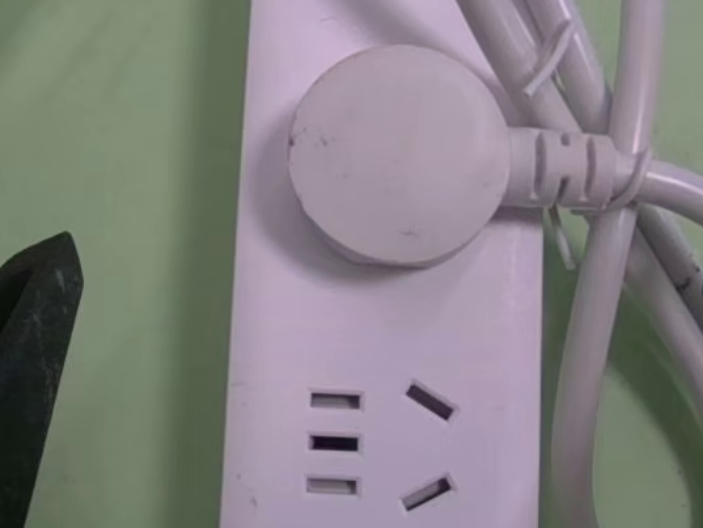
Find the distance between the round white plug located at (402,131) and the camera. 11.8 centimetres or so.
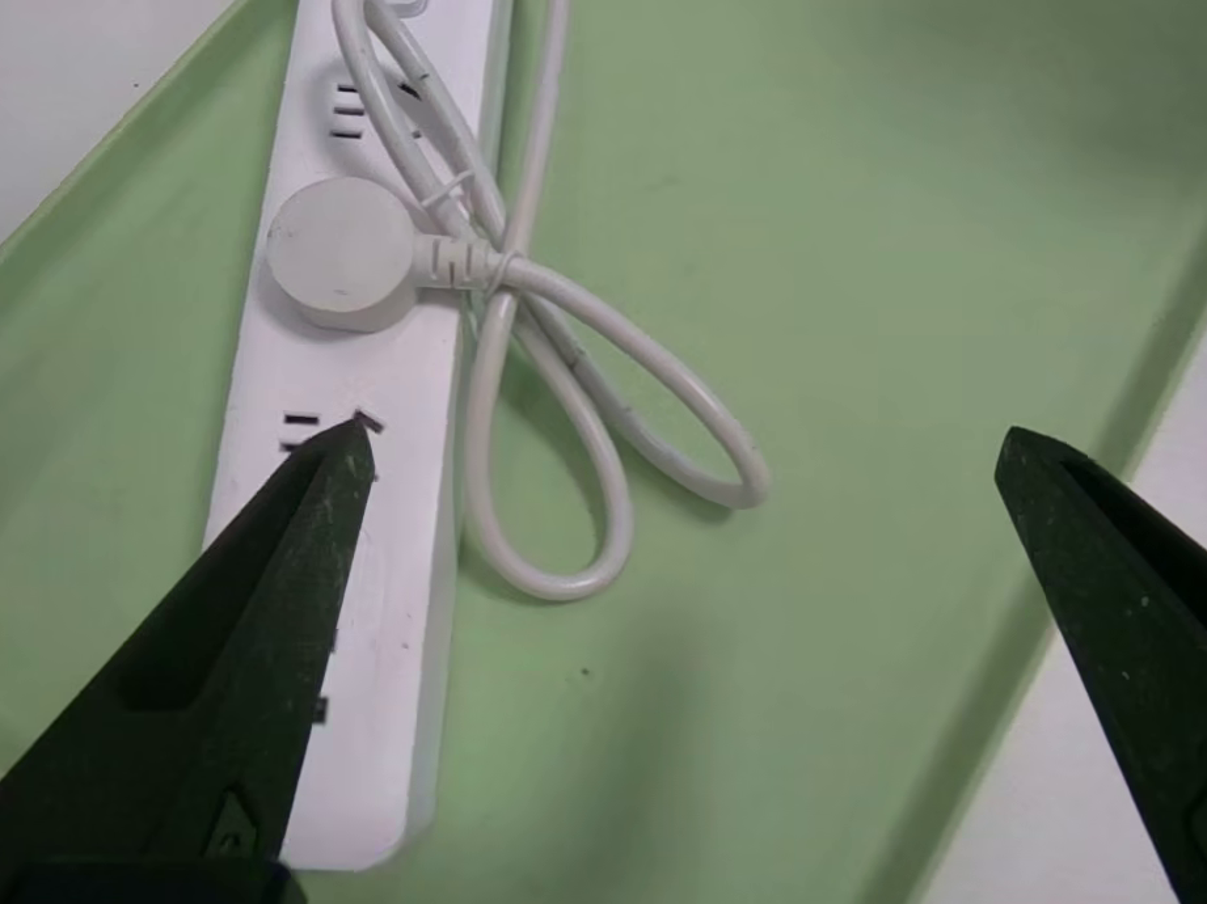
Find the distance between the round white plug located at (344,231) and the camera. 17.7 centimetres or so.
